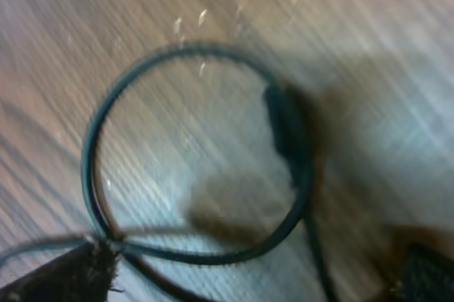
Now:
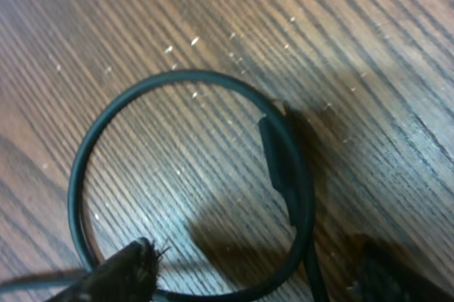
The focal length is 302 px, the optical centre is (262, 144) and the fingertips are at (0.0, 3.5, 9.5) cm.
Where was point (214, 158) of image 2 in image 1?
[221, 127]
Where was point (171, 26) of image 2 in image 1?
out of view
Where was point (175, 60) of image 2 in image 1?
[184, 31]
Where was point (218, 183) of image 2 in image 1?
[225, 152]
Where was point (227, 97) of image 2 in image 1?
[234, 68]
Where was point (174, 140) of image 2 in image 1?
[182, 109]
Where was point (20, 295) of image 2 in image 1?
[37, 255]
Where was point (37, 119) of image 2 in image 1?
[50, 91]
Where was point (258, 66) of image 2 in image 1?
[265, 38]
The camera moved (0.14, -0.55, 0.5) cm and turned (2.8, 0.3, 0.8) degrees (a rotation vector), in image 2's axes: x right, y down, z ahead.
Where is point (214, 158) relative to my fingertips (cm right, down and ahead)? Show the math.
Match in image 1: (221, 127)
Lens distortion: small
Corrected for the turn = (221, 127) rotated by (-2.8, -0.3, -0.8) degrees = (219, 142)
Shift in y = 142 - 158 = -16 px
Pixels from centre = 142 - 144 = -2 px
Depth = (focal length * move down - pixels from centre * move ahead) / shift = (302 * (-0.55) - (-2) * 0.5) / (-16) = (-166.1 - (-1)) / (-16) = -165.1 / (-16) = 10.3 cm
Right of the camera = (x - centre x) * depth / focal length = (214 - 262) * 10.3 / 302 = -1.6 cm
Down from the camera = (y - centre y) * depth / focal length = (158 - 144) * 10.3 / 302 = 0.5 cm
Offset = (right, down, depth) - fingertips = (-1.6, 0.5, 10.3) - (0.0, 3.5, 9.5) = (-1.6, -3.0, 0.8) cm
Between the fingers? no
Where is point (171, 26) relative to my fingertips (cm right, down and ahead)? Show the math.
Match in image 1: out of view, so can't triangulate
Depth ~ 11.2 cm
Right of the camera = (x - centre x) * depth / focal length = (171 - 262) * 11.2 / 302 = -3.4 cm
Down from the camera = (y - centre y) * depth / focal length = (26 - 144) * 11.2 / 302 = -4.4 cm
Offset = (right, down, depth) - fingertips = (-3.4, -4.4, 11.2) - (0.0, 3.5, 9.5) = (-3.4, -7.9, 1.7) cm
Between the fingers? no
